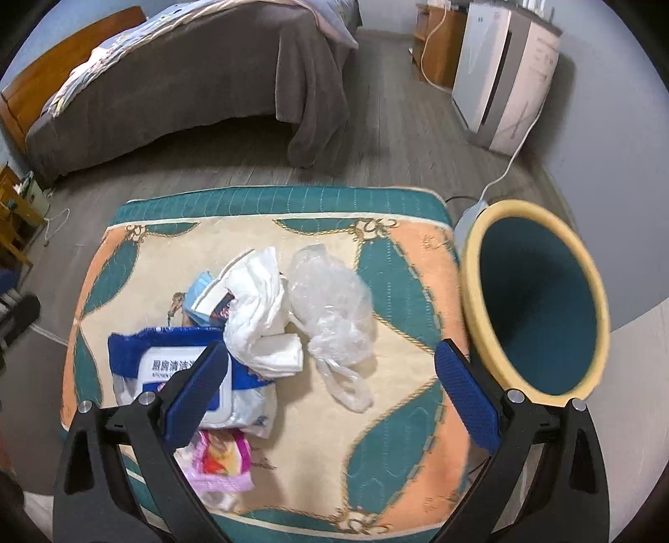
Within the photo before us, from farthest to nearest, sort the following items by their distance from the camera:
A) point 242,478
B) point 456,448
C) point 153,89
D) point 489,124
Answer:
point 489,124 > point 153,89 > point 456,448 > point 242,478

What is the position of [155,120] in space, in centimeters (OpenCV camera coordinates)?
(-59.1, -51.9, 60.0)

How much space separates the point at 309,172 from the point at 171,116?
0.51 m

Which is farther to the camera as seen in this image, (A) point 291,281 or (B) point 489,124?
(B) point 489,124

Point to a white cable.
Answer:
[503,175]

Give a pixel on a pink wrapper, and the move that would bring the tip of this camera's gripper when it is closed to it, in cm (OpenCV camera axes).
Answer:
(221, 459), offset (-8.6, 10.7, 1.8)

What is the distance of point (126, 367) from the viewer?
0.524ft

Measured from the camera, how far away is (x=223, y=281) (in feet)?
0.66

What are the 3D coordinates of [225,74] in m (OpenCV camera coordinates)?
(-0.278, -0.523, 0.481)

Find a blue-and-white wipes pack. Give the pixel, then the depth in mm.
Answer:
(166,368), 171 mm

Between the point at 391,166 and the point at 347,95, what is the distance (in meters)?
0.55

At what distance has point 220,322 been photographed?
190mm

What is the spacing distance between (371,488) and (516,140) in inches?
42.62

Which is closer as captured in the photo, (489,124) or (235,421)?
(235,421)

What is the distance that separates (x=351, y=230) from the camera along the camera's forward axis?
279mm

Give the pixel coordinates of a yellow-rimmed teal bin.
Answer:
(539, 305)

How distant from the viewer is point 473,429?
67 millimetres

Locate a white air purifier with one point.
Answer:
(506, 76)

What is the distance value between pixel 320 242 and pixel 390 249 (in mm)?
75

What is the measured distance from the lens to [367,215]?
28.3cm

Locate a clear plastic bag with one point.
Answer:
(334, 309)

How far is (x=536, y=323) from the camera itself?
338 mm

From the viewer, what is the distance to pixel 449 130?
81.1 cm
